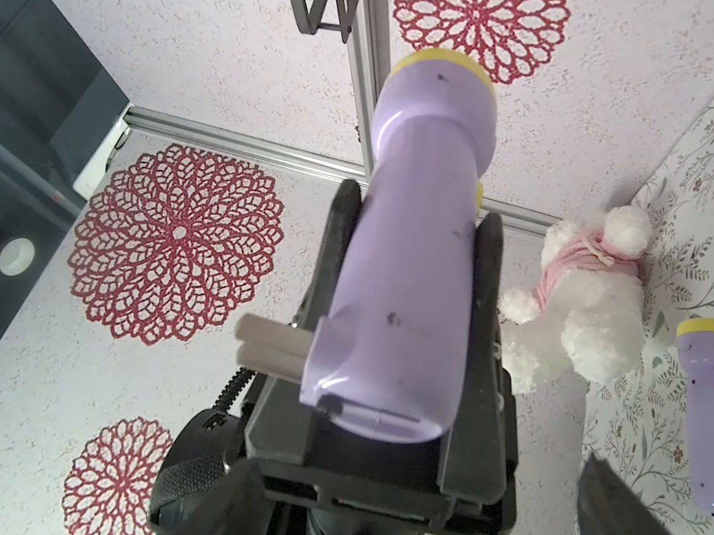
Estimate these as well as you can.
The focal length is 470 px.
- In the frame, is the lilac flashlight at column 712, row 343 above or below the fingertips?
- Above.
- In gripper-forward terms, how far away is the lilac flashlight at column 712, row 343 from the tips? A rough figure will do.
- Roughly 21 cm.
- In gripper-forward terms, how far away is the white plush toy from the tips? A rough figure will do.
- Roughly 30 cm.
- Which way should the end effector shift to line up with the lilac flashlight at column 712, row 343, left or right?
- Right.
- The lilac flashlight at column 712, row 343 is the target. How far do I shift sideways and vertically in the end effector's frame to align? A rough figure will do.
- Right 21 cm; down 14 cm.
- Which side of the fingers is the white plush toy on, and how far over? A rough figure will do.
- Right 15 cm.
